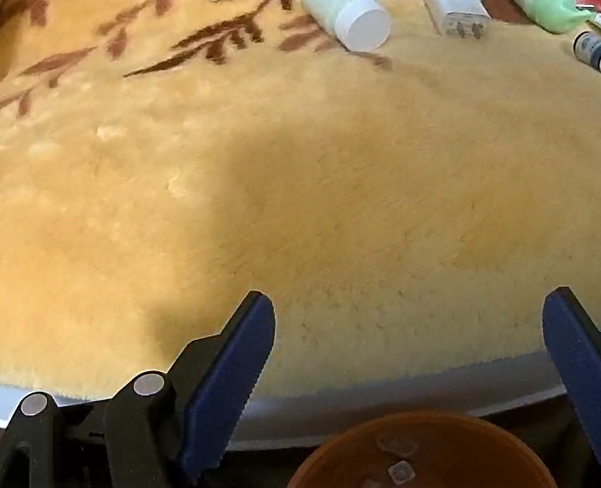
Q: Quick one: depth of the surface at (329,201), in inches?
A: Approx. 6.7 inches.
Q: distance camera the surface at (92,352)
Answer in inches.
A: Approx. 6.4 inches.
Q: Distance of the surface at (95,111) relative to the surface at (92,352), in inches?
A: Approx. 5.1 inches.
